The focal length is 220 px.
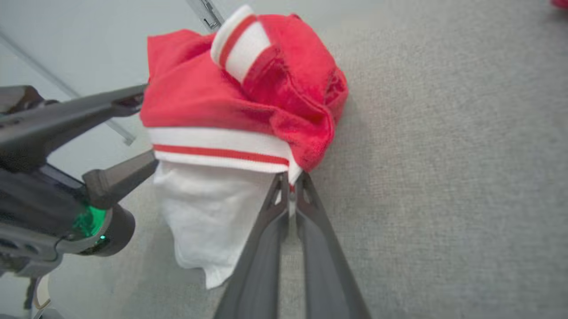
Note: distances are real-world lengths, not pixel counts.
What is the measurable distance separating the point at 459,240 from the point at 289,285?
89 millimetres

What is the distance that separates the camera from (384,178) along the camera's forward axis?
124 millimetres

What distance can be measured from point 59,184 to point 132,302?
16.1cm

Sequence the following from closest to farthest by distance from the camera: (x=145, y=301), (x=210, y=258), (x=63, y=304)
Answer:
(x=210, y=258)
(x=145, y=301)
(x=63, y=304)

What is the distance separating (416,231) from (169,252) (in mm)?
204

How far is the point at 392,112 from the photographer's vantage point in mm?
145

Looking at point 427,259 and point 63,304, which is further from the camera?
point 63,304

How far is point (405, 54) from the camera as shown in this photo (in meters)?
0.172

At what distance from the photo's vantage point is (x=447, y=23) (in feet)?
0.551

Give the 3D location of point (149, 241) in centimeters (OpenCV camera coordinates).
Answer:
(-14.3, 9.0, 23.1)

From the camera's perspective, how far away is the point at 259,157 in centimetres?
9.9

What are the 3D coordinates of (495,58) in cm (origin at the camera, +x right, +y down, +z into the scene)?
(12.9, -6.1, 12.7)

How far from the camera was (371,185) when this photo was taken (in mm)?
126

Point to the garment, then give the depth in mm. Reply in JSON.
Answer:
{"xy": [230, 98], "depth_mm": 93}

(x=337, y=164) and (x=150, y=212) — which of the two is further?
(x=150, y=212)

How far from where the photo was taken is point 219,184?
11.6 centimetres

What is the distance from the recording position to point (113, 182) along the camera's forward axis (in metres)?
0.123

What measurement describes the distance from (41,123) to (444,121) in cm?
20.7
